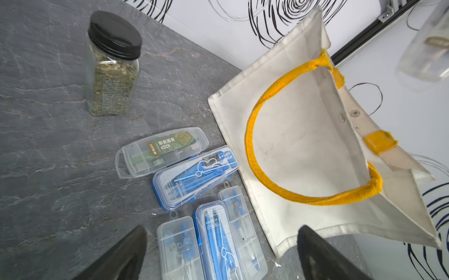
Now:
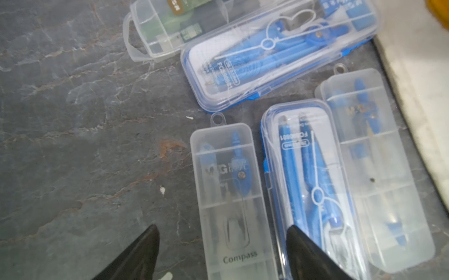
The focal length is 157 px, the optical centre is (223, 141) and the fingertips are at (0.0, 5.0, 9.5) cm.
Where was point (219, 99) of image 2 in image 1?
[175, 203]
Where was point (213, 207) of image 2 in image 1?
[172, 274]
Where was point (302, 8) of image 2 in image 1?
[211, 157]
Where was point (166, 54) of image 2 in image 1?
[144, 175]
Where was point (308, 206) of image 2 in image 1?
[220, 260]
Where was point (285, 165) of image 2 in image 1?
[208, 238]
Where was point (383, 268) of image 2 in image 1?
out of view
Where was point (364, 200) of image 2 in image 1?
[241, 250]
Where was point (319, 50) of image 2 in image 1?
[218, 176]
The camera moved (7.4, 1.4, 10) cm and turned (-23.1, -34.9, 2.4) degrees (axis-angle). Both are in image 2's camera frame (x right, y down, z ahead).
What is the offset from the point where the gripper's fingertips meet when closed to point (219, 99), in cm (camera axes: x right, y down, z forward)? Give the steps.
Same point in image 1: (175, 203)
Lens distortion: small
Corrected for the turn = (175, 203) rotated by (23.1, 34.9, -2.4) degrees = (276, 135)
Parallax in x = 276 - 219 = 57 px
Pixels from centre = 276 - 223 = 53 px
Depth = (focal length · move right - pixels from centre · move ahead) / parallax = (157 · 7.4 - 53 · 10) / 57 = (1161.8 - 530) / 57 = 631.8 / 57 = 11.1 cm
Right of the camera ≈ -0.3 cm
Down from the camera ≈ -2.8 cm
From the fingertips = (right, down, depth) - fingertips = (-0.3, -2.8, 11.1) - (0.0, 5.0, 9.5) = (-0.3, -7.8, 1.6) cm
Between the fingers? no
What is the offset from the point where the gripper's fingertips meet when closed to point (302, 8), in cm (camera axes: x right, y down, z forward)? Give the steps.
Same point in image 1: (211, 157)
Lens distortion: small, but non-square pixels can throw off triangulation
Depth by eye ≈ 12.0 cm
Right of the camera ≈ 6.1 cm
Down from the camera ≈ -9.5 cm
From the fingertips = (right, down, depth) - fingertips = (6.1, -9.5, 12.0) - (0.0, 5.0, 9.5) = (6.1, -14.5, 2.5) cm
Between the fingers? no
